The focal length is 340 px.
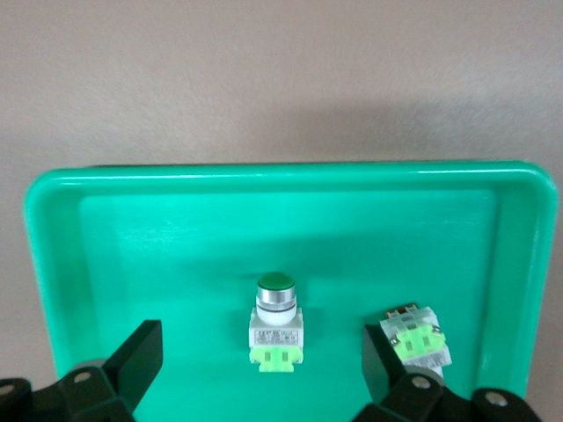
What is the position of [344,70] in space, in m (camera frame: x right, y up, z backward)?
(0.038, 0.092, -0.216)

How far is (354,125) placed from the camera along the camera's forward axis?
22.4 centimetres

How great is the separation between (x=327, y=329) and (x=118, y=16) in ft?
0.837

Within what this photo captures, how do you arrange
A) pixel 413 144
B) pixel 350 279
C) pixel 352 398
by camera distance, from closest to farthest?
pixel 413 144 < pixel 350 279 < pixel 352 398

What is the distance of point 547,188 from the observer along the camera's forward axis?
20.8 cm

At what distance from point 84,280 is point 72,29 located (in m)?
0.167

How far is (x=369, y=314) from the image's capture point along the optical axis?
257 mm

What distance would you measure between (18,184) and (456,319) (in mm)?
332

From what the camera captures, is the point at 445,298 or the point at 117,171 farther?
the point at 445,298

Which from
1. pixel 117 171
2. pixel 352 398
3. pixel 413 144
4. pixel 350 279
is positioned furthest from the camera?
pixel 352 398

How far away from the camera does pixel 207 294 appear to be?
252 mm

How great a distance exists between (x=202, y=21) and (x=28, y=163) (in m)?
0.150

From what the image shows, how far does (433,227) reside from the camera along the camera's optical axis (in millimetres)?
241

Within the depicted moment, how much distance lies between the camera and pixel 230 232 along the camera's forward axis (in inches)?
9.48

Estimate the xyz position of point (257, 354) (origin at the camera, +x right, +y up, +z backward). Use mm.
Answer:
(-18, -95, -232)

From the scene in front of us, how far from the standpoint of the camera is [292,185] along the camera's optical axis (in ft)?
0.735

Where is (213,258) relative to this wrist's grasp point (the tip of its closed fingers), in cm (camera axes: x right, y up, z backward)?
(-4.1, 3.0, -8.1)

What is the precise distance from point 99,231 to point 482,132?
0.271 m

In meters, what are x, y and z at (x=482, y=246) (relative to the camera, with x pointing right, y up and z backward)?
(0.143, -0.023, -0.245)

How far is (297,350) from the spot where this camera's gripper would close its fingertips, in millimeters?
76

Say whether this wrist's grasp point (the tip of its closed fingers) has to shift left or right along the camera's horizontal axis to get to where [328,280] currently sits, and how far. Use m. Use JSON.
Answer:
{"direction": "right", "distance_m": 0.043}

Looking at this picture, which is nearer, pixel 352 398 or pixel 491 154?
pixel 491 154

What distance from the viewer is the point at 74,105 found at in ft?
0.721

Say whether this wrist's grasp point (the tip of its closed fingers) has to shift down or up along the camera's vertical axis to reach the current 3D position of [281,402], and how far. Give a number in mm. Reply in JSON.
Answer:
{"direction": "down", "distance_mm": 91}

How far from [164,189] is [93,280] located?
9.3cm

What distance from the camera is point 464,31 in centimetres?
21.1

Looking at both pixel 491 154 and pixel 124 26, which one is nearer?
pixel 124 26
